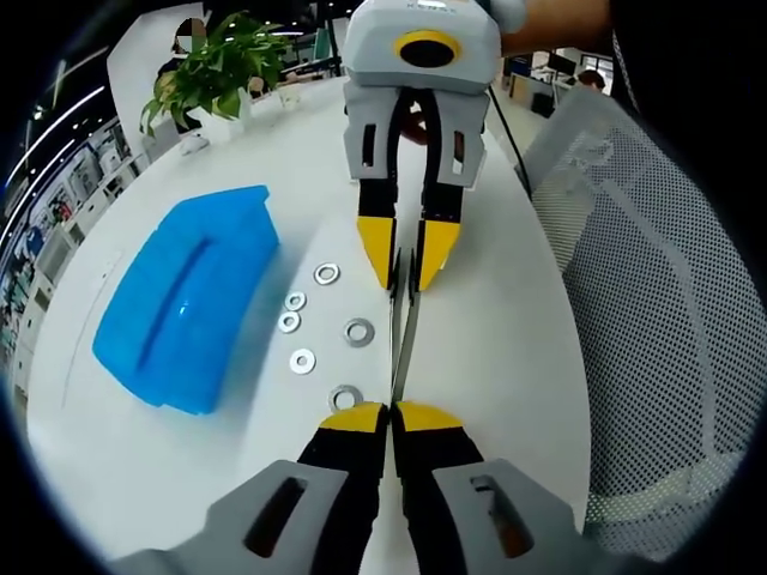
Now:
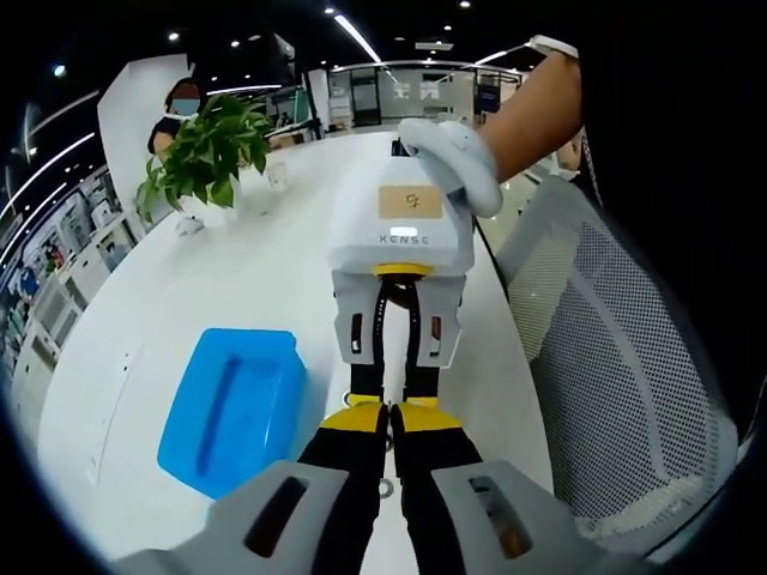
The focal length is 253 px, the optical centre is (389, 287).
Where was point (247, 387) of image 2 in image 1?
[210, 267]
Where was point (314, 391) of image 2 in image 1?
[283, 262]
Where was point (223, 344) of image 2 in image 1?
[193, 217]
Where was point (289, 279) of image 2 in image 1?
[284, 168]
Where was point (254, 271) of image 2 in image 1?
[250, 166]
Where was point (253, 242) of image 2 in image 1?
[255, 146]
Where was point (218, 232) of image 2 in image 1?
[222, 146]
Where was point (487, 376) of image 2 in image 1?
[509, 270]
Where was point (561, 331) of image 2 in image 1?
[594, 244]
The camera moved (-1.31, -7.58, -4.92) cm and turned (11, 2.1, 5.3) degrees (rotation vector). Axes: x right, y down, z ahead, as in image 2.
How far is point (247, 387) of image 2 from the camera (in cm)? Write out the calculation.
Match in image 1: (210, 267)
Lens distortion: too large to triangulate
Depth by eye: about 22.9 cm
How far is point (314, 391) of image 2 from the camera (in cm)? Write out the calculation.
Match in image 1: (283, 262)
Lens distortion: too large to triangulate
Depth by eye: about 23.0 cm
